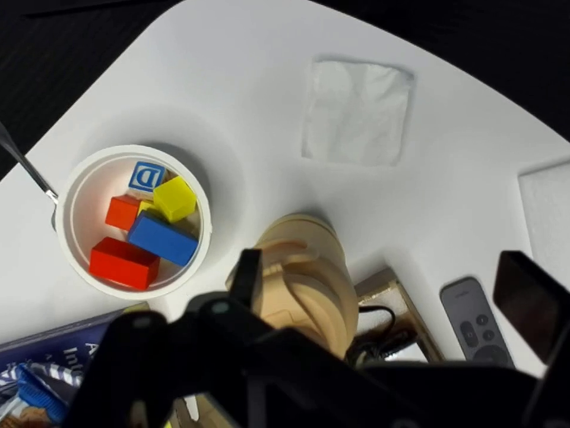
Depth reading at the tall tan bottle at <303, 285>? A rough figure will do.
263 mm
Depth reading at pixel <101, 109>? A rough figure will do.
480 mm
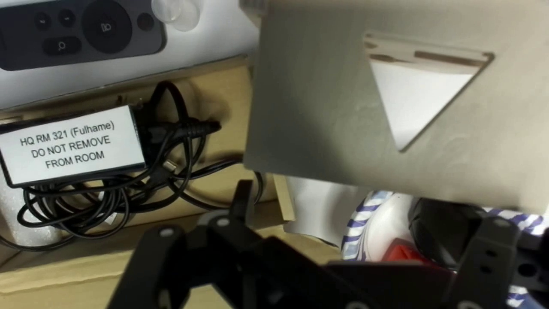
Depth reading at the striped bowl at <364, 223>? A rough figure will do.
236 mm
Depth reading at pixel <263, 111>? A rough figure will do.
129 mm
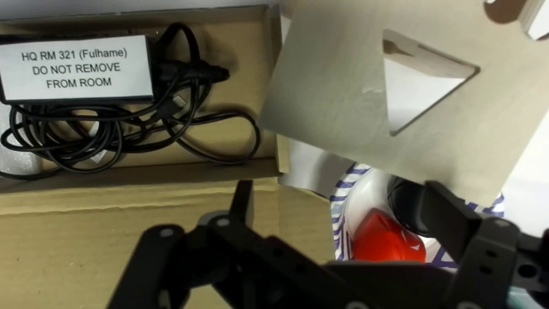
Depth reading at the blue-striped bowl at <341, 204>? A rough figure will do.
259 mm
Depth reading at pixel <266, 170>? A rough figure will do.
256 mm
